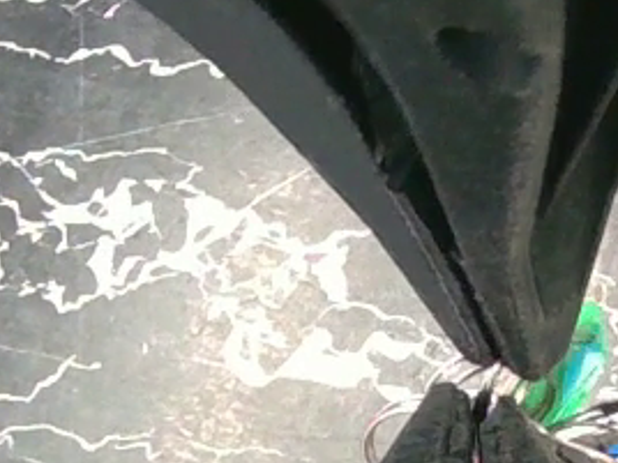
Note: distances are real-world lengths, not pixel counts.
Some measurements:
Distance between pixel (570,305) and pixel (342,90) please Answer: 0.055 m
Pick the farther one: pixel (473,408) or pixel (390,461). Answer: pixel (473,408)
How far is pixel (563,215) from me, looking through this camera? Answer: 0.117 m
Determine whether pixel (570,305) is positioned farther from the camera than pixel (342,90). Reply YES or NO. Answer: YES
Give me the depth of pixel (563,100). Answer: 0.106 m
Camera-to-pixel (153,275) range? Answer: 0.353 m
